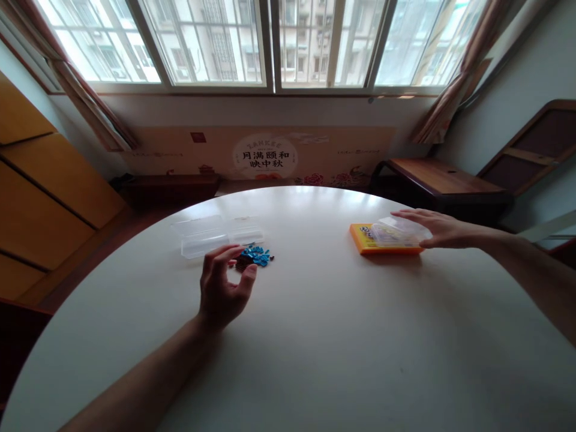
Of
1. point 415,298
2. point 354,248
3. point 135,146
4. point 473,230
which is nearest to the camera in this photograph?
point 473,230

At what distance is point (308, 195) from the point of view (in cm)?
233.4

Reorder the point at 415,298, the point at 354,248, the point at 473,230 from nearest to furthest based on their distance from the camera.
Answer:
the point at 473,230 < the point at 415,298 < the point at 354,248

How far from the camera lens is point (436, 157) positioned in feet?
5.461

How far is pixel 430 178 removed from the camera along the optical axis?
4.335ft

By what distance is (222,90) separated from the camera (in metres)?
1.332

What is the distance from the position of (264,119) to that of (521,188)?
69.94 inches

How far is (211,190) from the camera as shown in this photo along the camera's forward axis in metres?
1.940

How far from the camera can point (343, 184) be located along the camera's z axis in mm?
2091

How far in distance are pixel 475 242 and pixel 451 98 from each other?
189.0 cm

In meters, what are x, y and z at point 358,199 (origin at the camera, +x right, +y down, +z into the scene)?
(0.975, -0.303, 2.640)

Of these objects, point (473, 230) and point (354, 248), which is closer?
point (473, 230)

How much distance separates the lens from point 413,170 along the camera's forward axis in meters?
1.454

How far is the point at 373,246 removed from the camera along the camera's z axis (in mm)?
384

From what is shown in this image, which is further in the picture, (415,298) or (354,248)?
(354,248)

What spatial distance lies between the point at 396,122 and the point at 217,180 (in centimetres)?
175.6

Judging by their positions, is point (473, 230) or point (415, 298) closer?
point (473, 230)

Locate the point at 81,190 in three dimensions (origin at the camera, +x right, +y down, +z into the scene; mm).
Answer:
(-1199, -199, 1146)

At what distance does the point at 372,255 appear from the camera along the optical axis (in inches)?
15.44

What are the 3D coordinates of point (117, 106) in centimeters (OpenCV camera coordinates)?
(-117.9, -100.9, 136.1)

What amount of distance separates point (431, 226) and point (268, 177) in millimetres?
1798

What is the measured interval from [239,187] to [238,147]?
1.634 ft

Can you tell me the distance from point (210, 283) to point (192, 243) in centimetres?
19.6
